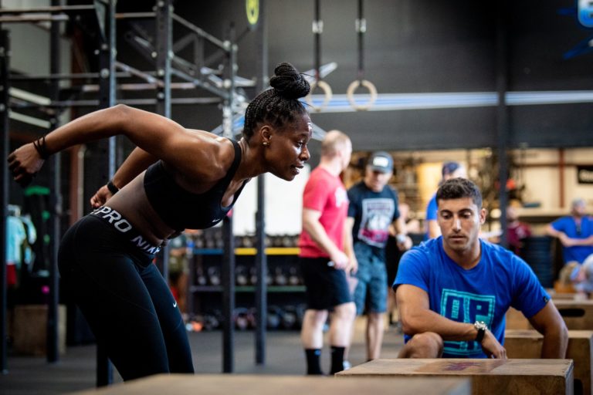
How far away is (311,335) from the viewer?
518 centimetres

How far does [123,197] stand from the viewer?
2.41m

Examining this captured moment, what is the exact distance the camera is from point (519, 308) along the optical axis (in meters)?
3.02

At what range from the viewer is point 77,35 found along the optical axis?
33.3ft

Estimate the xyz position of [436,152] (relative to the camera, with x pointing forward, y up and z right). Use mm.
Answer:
(15602, 847, 2627)

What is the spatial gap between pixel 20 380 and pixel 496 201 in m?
8.63

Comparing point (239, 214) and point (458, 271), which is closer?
point (458, 271)

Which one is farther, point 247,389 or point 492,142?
point 492,142

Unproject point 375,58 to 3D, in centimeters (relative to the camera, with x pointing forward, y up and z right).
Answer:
(1116, 187, 106)

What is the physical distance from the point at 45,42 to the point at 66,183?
6.31 feet

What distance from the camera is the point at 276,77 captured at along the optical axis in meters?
2.43

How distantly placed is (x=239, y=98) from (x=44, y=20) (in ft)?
10.2

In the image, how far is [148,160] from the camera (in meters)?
2.59

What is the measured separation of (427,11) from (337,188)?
6.58 meters

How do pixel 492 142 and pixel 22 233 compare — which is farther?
pixel 492 142

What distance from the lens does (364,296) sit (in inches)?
224

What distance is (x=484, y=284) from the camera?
2.99 meters

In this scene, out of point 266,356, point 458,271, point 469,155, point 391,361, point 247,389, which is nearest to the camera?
point 247,389

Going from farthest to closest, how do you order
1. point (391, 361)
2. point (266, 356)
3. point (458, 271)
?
point (266, 356) > point (458, 271) > point (391, 361)

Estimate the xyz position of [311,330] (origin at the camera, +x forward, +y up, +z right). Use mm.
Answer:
(5195, -831, 94)

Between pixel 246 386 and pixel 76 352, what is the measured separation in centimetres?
668

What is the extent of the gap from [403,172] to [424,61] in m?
4.18

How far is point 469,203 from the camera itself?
10.0ft
